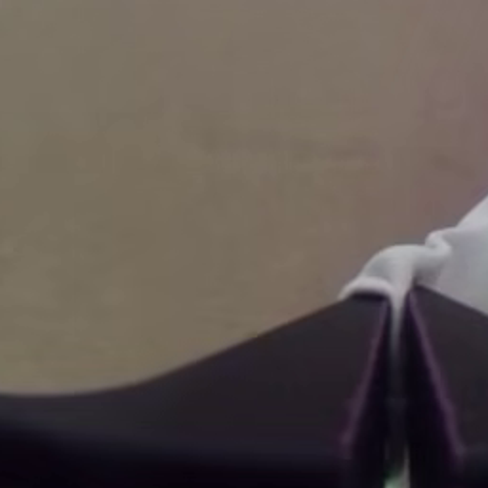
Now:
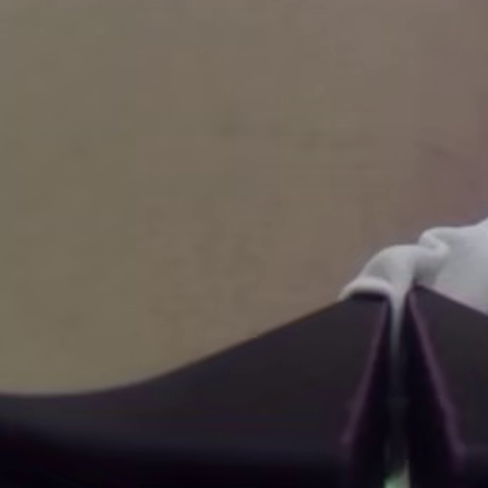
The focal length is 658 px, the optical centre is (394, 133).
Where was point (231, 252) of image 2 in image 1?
[224, 259]
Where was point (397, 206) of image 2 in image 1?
[397, 210]
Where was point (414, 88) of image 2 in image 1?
[415, 85]
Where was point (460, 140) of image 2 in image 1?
[463, 138]
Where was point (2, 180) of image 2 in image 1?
out of view
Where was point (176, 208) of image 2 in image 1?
[167, 214]
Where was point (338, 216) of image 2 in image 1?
[335, 220]
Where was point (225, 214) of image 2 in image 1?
[218, 220]
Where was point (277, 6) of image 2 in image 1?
[271, 1]
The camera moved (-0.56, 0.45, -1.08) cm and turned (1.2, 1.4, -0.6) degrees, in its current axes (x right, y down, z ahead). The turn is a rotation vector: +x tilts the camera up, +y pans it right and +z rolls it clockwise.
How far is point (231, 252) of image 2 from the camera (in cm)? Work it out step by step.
Same point in image 1: (224, 259)
Lens distortion: too large to triangulate
Estimated depth ≈ 20.9 cm
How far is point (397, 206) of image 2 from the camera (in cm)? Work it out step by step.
Same point in image 1: (397, 210)
Lens distortion: small
Corrected for the turn = (397, 210) rotated by (-1.2, -1.4, 0.6) degrees = (380, 224)
Parallax in y = 224 − 206 = 18 px
Pixels from centre = 224 − 133 = 91 px
Depth = (focal length × move down − pixels from centre × move ahead) / parallax = (658 × 0.45 − 91 × (-1.08)) / 18 = (296.1 − (-98.28)) / 18 = 394.38 / 18 = 21.9 cm
